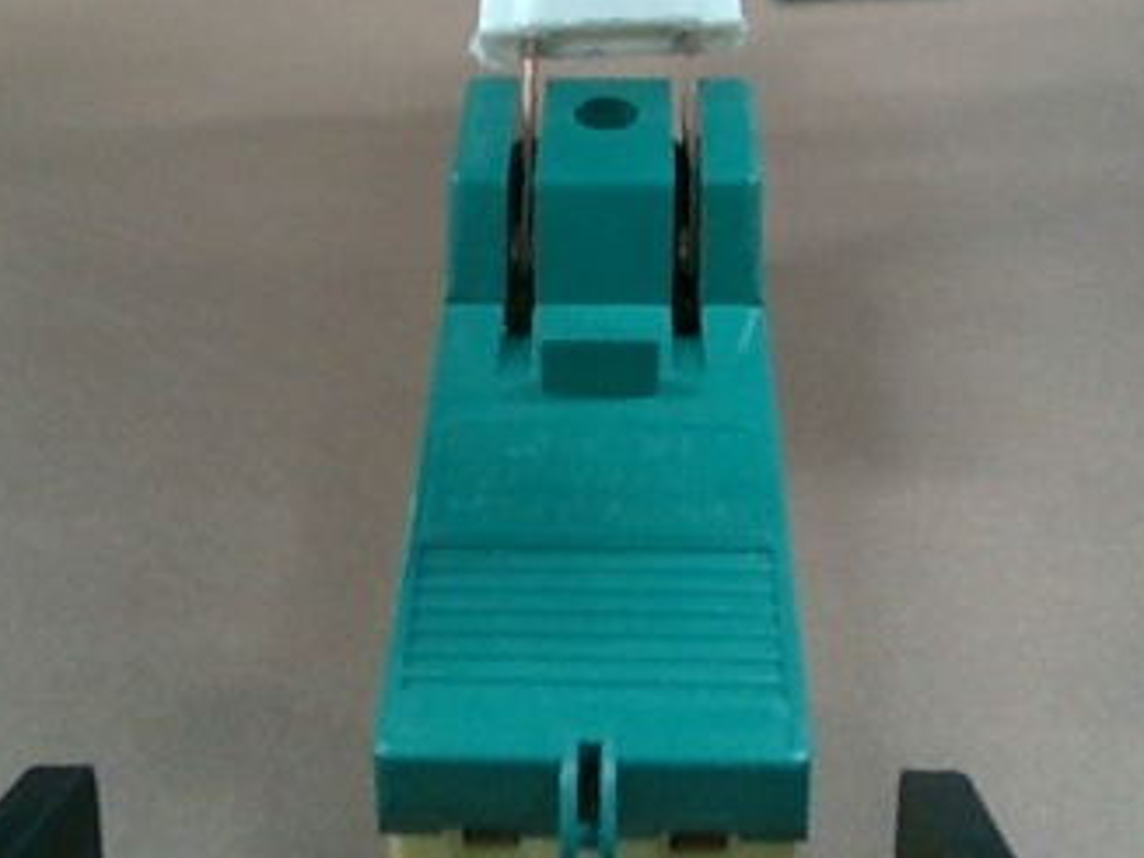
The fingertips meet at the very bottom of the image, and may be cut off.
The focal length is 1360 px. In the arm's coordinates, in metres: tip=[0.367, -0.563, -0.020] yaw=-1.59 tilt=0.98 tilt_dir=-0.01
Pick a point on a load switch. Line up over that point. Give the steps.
Load switch: pixel (592, 537)
Going straight down, the gripper lands at: (496, 853)
Offset right in the image: about 0.013 m
Offset up in the image: about 0.014 m
Image right, in the arm's axes = (cos(yaw), sin(yaw)) = (cos(-1.59), sin(-1.59)) = (-0.019, -1.000)
Image up, in the arm's axes = (-sin(yaw), cos(yaw)) = (1.000, -0.019)
Move = offset right * image right + offset up * image up = 0.013 * (-0.019, -1.000) + 0.014 * (1.000, -0.019) = (0.014, -0.013) m
Goal = tip + move = (0.367, -0.563) + (0.014, -0.013) = (0.381, -0.576) m
Distance to move = sqrt(0.014^2 + (-0.013)^2) = 0.019 m
Lined up to begin with (within 0.02 m)? 0.019 < 0.02, so yes
